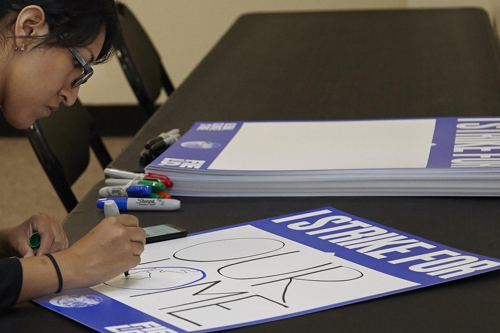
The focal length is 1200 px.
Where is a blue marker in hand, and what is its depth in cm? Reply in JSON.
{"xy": [111, 213], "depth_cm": 187.4}
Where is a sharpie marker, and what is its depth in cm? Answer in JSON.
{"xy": [141, 203], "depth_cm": 190.8}
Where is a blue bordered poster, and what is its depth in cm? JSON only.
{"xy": [262, 276], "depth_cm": 162.5}
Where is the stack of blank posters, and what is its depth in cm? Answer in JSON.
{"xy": [350, 158], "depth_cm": 199.0}
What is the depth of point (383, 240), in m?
1.723
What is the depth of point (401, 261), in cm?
164.8
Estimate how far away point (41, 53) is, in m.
1.805
